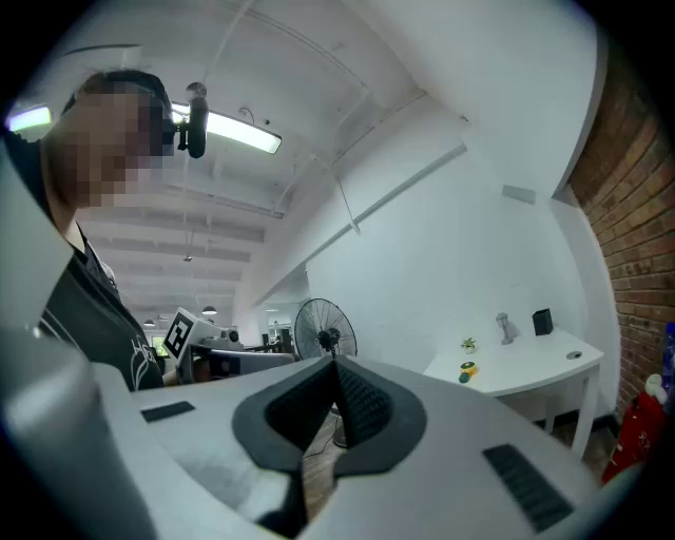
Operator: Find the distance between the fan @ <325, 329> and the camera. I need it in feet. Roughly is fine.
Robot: 5 feet
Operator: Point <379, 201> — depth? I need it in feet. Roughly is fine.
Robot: 5 feet
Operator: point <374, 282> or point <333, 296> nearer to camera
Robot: point <374, 282>
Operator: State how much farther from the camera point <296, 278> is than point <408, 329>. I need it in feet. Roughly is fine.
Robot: 5 feet
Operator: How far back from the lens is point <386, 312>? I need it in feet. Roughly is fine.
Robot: 4 feet
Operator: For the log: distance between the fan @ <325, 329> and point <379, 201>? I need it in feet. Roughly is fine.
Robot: 4 feet
